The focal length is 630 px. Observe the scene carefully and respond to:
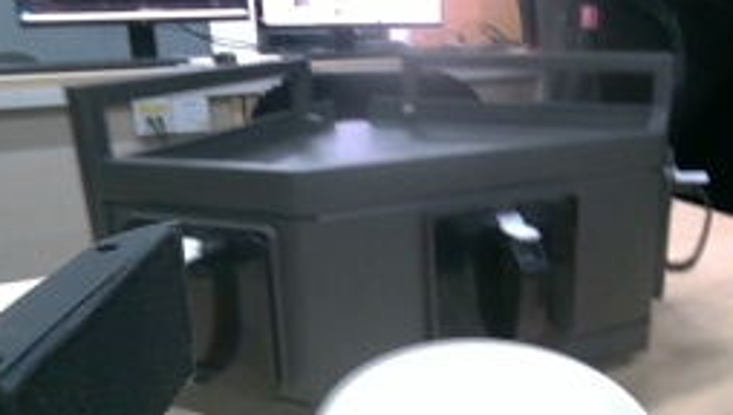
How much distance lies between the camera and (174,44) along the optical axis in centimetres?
200.7

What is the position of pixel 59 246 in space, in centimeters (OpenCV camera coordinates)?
(-73.5, 9.4, 156.6)

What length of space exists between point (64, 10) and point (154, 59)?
0.253 m

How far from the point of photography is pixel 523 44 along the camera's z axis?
200.4 cm

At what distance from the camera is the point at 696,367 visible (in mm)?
350

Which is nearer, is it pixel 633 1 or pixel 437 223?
pixel 437 223

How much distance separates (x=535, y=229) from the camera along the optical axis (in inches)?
11.86

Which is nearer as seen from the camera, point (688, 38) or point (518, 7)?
point (688, 38)

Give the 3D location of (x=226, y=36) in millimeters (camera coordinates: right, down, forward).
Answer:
(-450, -558, 2075)

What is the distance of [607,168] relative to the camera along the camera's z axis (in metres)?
0.312

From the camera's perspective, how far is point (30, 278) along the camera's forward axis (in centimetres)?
155.8

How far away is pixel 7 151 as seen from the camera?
1.478 meters

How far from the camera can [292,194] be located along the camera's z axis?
0.260 metres

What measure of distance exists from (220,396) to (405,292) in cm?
10.7

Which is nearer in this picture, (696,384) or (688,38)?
(696,384)

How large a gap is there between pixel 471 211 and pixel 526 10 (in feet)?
6.019

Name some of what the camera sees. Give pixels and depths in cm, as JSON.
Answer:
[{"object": "dark grey angular tray box", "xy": [379, 220], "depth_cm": 27.0}]
